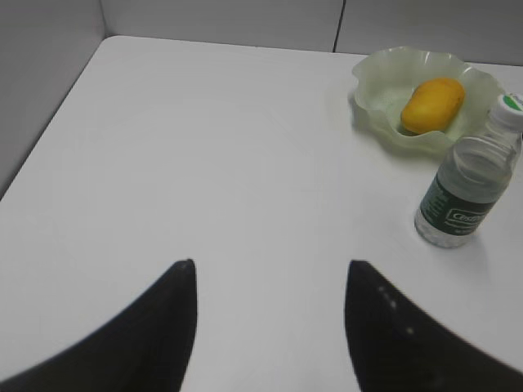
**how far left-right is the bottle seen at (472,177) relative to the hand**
7.3 inches right or so.

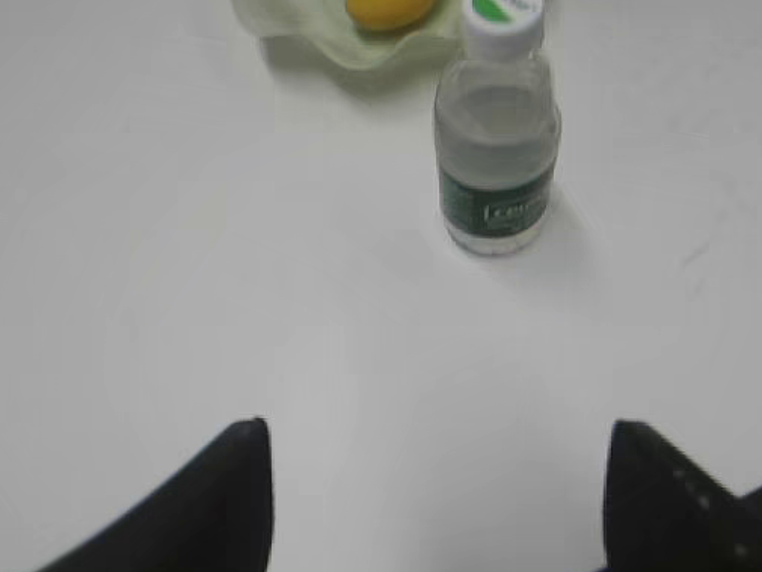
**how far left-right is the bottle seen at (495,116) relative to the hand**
1.1 inches right or so.

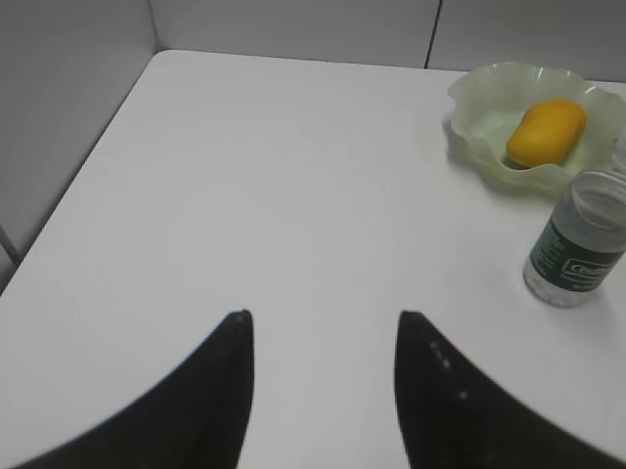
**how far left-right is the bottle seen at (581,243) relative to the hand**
7.9 inches right or so.

